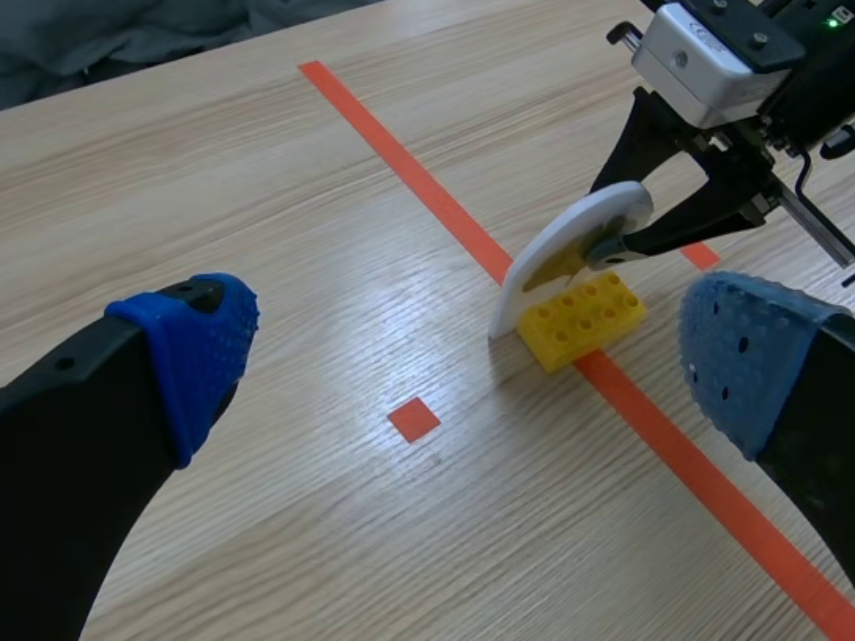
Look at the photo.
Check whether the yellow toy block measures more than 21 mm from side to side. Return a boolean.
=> true
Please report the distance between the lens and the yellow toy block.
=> 334 mm
